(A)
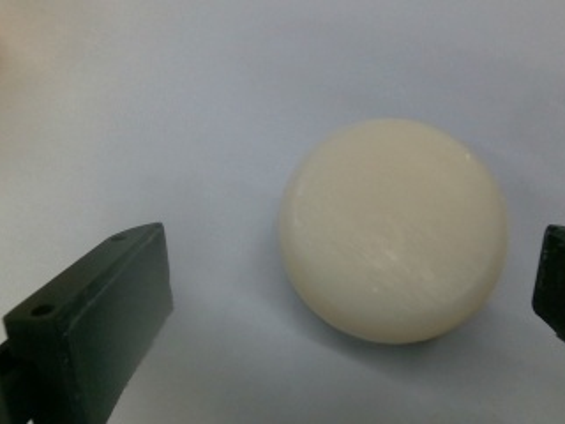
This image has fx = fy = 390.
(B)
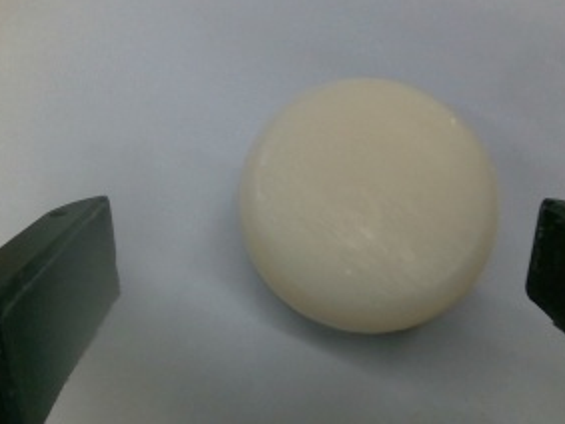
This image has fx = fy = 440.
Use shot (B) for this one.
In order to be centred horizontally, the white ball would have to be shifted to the left.
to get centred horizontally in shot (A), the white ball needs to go left.
